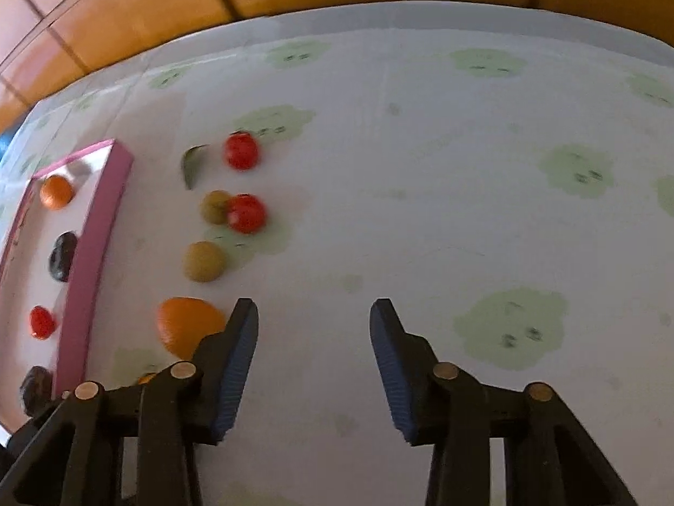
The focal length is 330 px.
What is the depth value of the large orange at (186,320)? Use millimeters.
The large orange at (186,320) sits about 168mm away.
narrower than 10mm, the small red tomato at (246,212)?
no
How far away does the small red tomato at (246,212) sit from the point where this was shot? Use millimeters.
Maybe 210mm.
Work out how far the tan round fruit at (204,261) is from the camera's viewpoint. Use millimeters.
About 204mm from the camera.
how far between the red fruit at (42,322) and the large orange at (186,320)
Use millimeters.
186mm or so.
